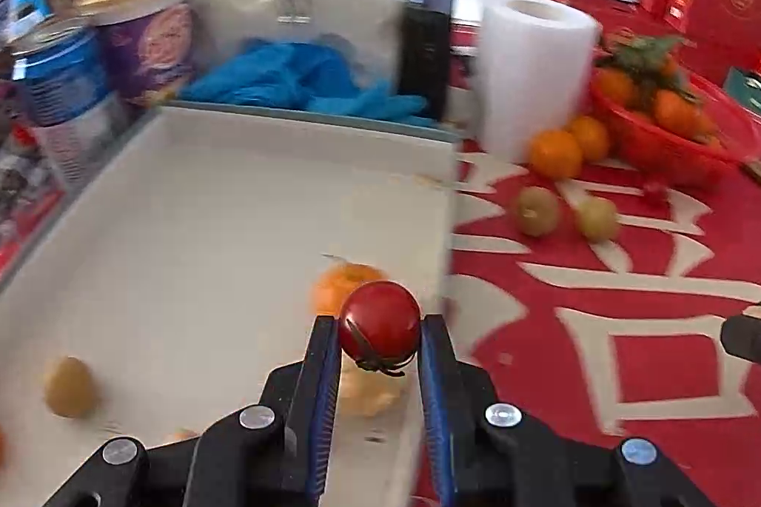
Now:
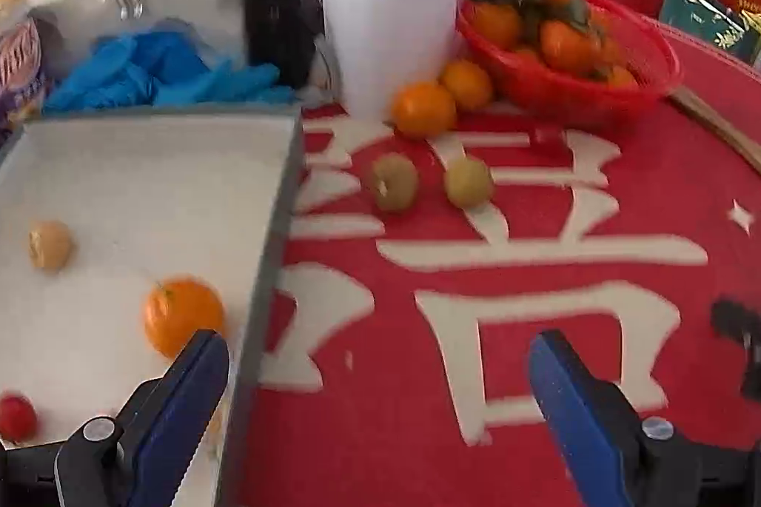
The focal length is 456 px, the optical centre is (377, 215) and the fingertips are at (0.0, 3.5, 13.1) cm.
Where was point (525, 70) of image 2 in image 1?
[643, 128]
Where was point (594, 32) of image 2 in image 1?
[697, 101]
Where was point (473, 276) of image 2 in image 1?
[603, 298]
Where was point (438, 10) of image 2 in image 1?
[579, 67]
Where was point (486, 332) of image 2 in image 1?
[616, 345]
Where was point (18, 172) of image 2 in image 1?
[151, 150]
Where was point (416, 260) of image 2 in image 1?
[557, 279]
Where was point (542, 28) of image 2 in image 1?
[656, 94]
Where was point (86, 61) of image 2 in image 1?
[235, 58]
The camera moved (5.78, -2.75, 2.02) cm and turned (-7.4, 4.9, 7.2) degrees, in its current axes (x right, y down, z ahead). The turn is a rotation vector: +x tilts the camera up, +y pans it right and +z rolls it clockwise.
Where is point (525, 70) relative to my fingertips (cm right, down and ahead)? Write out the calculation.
In image 1: (643, 128)
Lens distortion: too large to triangulate
Depth ≈ 23.3 cm
Right of the camera ≈ 8.2 cm
Down from the camera ≈ -8.0 cm
Offset = (right, down, depth) - fingertips = (8.2, -8.0, 23.3) - (0.0, 3.5, 13.1) = (8.2, -11.5, 10.2) cm
Would the fingertips close on that exact spot? no
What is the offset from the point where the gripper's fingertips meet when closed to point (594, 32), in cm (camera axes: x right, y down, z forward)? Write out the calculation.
In image 1: (697, 101)
Lens distortion: too large to triangulate
Depth ≈ 24.2 cm
Right of the camera ≈ 13.5 cm
Down from the camera ≈ -11.3 cm
Offset = (right, down, depth) - fingertips = (13.5, -11.3, 24.2) - (0.0, 3.5, 13.1) = (13.5, -14.8, 11.1) cm
Would the fingertips close on that exact spot? no
